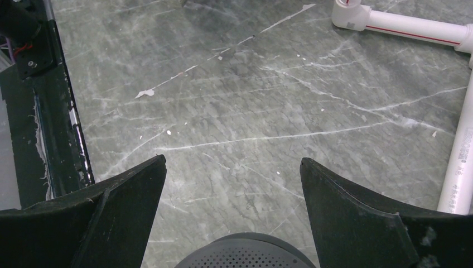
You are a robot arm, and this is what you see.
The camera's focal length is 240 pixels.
Quick one: lateral offset from the jaws to the white pipe at x=457, y=189? Answer in a sentence.
=> The left-right offset of the white pipe at x=457, y=189 with respect to the end effector is 0.240 m right.
Could you tell me how far to the left or right the grey perforated spool at x=230, y=253 is from the fingers? Answer in a sentence.
=> Compared with the fingertips, the grey perforated spool at x=230, y=253 sits off to the side by 0.004 m left.
Along the gripper's forward direction, how far do the fingertips have left to the white pipe at x=457, y=189? Answer in a sentence.
=> Measured along the approach axis, the fingertips are short of the white pipe at x=457, y=189 by 0.039 m.
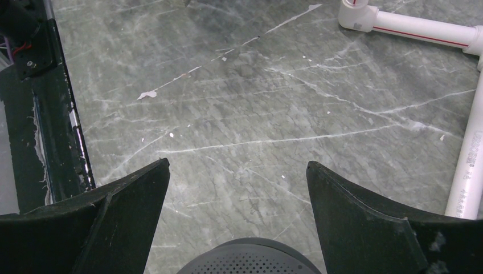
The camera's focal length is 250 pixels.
Quick one: lateral offset from the jaws to the white pipe at x=430, y=31? Answer in a sentence.
=> The left-right offset of the white pipe at x=430, y=31 with respect to the end effector is 0.246 m right.
Along the gripper's forward direction, how far do the fingertips have left to the white pipe at x=430, y=31? Answer in a sentence.
=> Measured along the approach axis, the fingertips are short of the white pipe at x=430, y=31 by 0.230 m.
